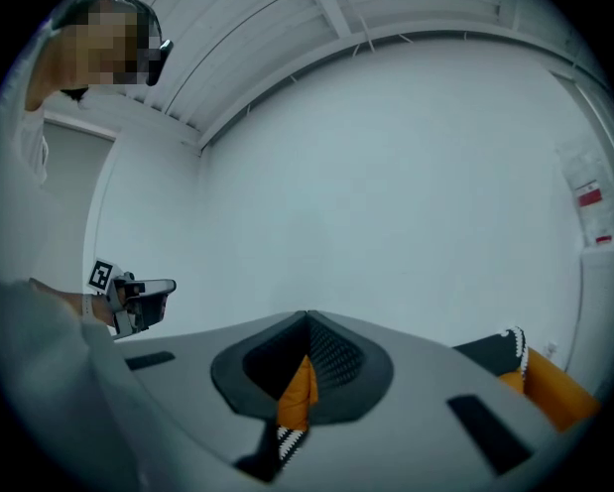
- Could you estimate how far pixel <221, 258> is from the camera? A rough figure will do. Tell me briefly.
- Roughly 117 centimeters from the viewpoint.
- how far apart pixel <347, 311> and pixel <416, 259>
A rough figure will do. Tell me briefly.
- Looks like 38 centimeters.
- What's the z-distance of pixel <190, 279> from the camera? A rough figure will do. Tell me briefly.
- Pixel <190, 279> sits about 122 centimeters away.
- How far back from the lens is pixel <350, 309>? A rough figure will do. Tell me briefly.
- About 66 centimeters from the camera.
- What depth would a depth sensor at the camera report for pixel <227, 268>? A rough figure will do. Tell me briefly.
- It's about 112 centimeters away.
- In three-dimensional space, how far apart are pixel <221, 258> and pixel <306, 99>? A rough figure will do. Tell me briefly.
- ~147 centimeters
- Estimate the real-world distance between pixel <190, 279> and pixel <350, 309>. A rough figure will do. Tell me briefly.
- About 143 centimeters.
